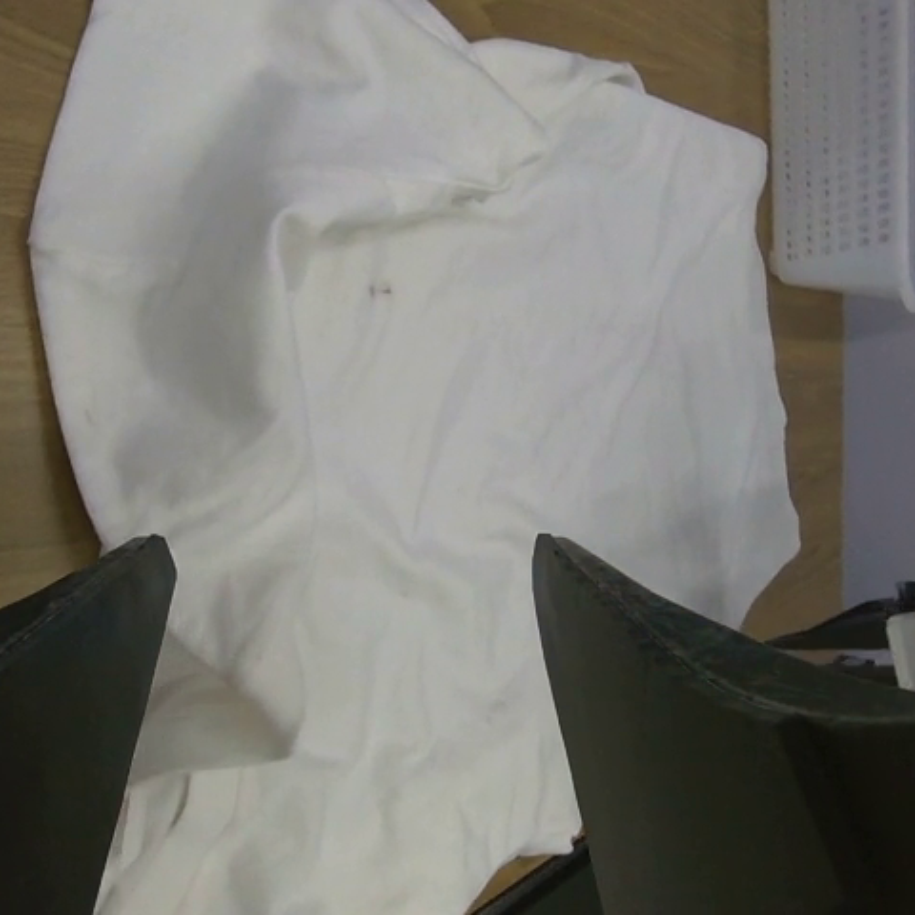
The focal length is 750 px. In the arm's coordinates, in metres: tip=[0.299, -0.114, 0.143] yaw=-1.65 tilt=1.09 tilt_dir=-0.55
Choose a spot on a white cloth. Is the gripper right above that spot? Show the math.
White cloth: at (403, 296)
Where the gripper would land: (105, 526)
Gap right in the picture: about 0.133 m
Gap up in the picture: about 0.098 m
Picture right, in the arm's axes = (cos(yaw), sin(yaw)) = (cos(-1.65), sin(-1.65)) = (-0.079, -0.997)
Picture up, in the arm's axes = (-sin(yaw), cos(yaw)) = (0.997, -0.079)
Move = gap right * picture right + gap up * picture up = 0.133 * (-0.079, -0.997) + 0.098 * (0.997, -0.079) = (0.087, -0.140) m
New position = tip + move = (0.299, -0.114) + (0.087, -0.140) = (0.386, -0.254) m
Distance to move = sqrt(0.087^2 + (-0.140)^2) = 0.165 m
Lined up (within 0.02 m)? 0.165 >= 0.02, so no
